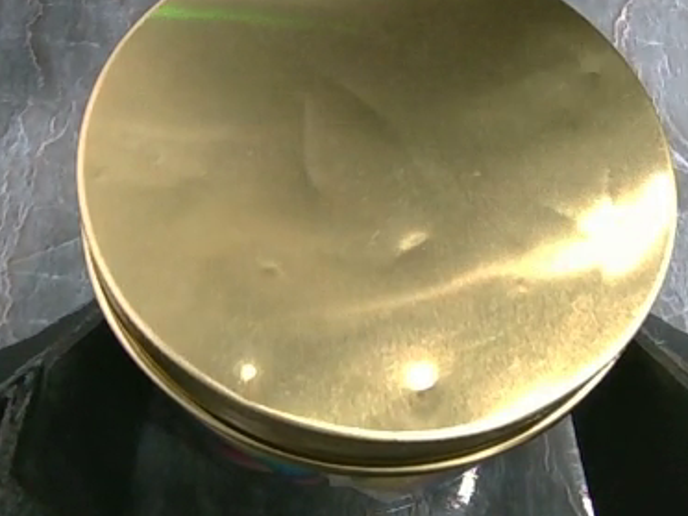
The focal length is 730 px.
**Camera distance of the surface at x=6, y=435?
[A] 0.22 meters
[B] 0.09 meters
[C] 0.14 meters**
B

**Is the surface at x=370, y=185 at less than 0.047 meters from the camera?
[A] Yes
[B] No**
B

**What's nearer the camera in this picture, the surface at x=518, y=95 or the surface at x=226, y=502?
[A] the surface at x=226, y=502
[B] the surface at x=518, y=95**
B

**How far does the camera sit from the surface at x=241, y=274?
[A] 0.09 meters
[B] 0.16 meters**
A

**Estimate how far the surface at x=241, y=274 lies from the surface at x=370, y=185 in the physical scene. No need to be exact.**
0.02 meters

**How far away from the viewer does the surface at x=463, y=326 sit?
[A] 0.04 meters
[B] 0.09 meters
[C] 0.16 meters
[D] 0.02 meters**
B

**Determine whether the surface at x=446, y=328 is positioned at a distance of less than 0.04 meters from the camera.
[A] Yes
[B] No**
B

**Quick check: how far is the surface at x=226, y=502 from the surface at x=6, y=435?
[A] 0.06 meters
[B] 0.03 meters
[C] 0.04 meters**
A

